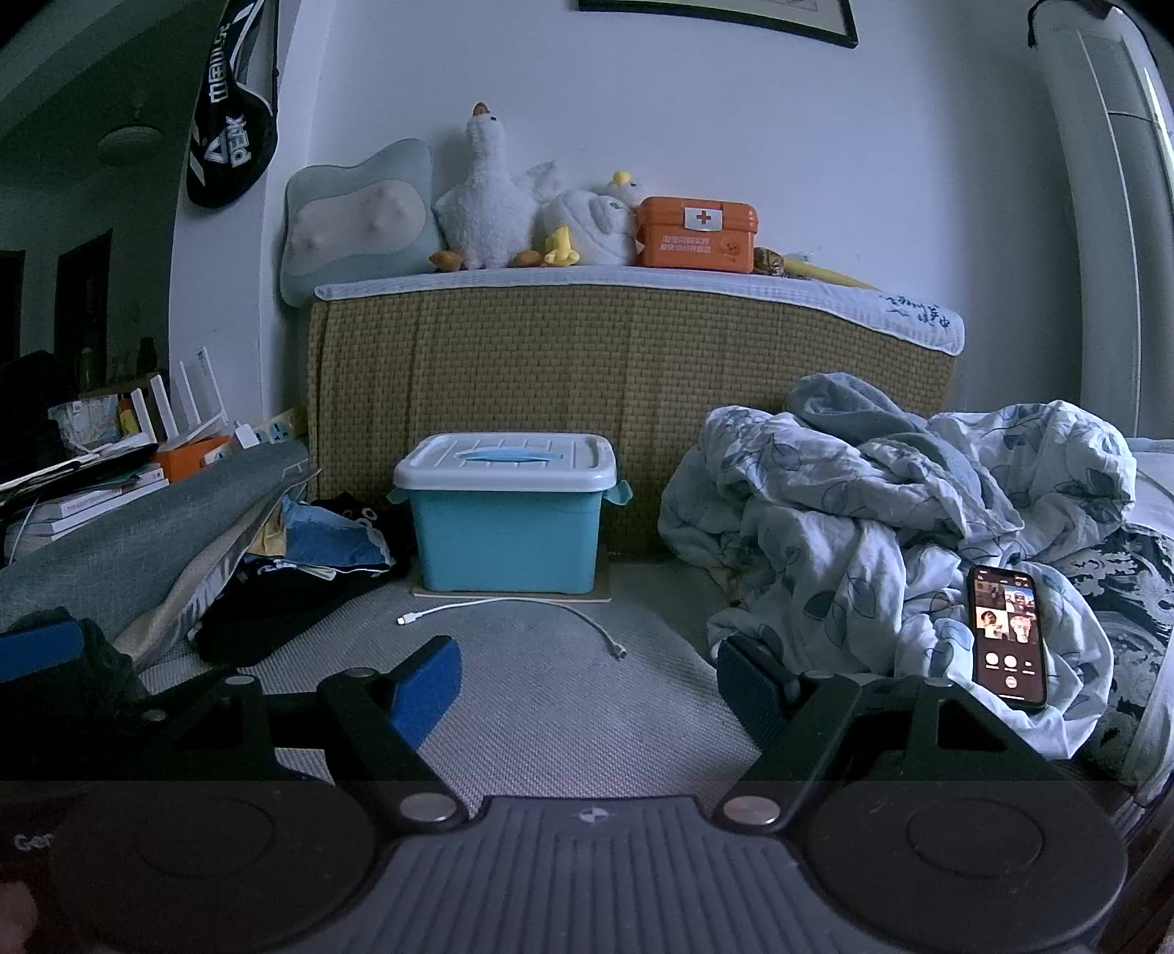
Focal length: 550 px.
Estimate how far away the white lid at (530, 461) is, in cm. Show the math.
Real size ≈ 25.9 cm
Edge pixels: (402, 460), (615, 463)
Size in pixels = √((615 - 402)² + (463 - 460)²) = 213 px
Depth = focal length × real size / size in pixels = 550 × 25.9 / 213 = 66.9 cm
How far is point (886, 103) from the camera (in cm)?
78.9
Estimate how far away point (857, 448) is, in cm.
51.4
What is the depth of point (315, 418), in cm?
82.2
